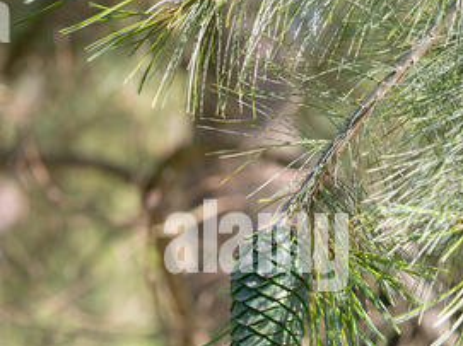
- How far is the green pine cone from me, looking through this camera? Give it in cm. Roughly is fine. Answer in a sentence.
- From the look of it, the green pine cone is 68 centimetres from the camera.
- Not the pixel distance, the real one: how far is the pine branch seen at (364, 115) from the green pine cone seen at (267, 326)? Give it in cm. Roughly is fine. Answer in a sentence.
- The straight-line distance between the pine branch seen at (364, 115) and the green pine cone seen at (267, 326) is 14 centimetres.
